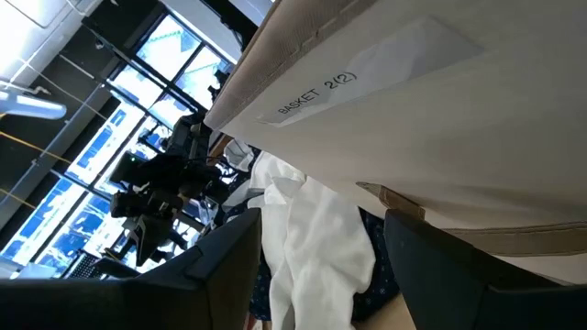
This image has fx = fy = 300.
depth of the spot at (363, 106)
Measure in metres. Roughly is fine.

Maybe 0.08 metres.

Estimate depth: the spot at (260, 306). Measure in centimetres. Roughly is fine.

31 centimetres.

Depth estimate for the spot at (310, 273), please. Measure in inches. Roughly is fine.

The camera is 10 inches from the spot at (310, 273).

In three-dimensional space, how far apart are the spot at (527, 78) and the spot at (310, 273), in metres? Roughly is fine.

Looks like 0.22 metres.

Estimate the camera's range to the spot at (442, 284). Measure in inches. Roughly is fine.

3 inches or so.

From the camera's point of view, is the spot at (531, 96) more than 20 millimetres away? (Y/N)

Y

